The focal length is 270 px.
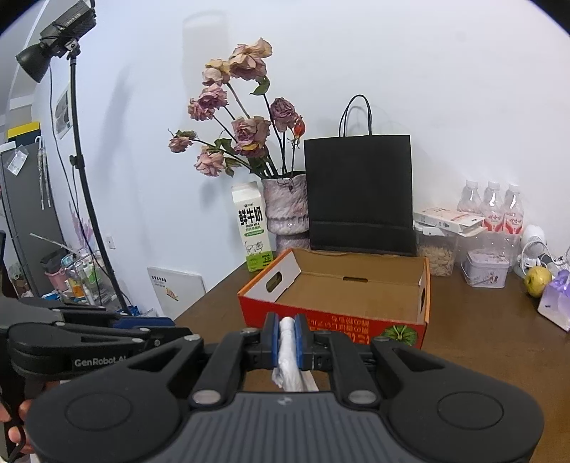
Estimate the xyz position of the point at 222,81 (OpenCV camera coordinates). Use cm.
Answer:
(-14.4, -40.0, 49.4)

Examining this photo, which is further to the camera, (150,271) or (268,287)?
(150,271)

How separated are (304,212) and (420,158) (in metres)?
0.331

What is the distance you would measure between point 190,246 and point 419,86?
1002 millimetres

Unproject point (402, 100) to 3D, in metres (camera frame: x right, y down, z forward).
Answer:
(0.286, -0.381, 0.519)

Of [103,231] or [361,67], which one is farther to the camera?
[103,231]

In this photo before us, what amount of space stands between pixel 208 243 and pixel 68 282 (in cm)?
156.3

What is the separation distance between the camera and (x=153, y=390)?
5.4 centimetres

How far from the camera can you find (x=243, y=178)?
0.819 m

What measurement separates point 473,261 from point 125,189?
142.5 cm

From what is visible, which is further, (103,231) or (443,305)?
(103,231)

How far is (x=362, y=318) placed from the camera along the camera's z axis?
371mm

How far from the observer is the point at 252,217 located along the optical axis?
671mm

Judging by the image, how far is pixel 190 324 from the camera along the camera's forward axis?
53.0 centimetres

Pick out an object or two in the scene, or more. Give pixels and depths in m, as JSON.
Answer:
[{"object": "white plastic bag", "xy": [289, 350], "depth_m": 0.101}]

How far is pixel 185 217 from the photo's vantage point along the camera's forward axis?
1005mm

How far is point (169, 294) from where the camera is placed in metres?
1.290

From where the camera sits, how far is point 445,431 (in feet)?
0.127
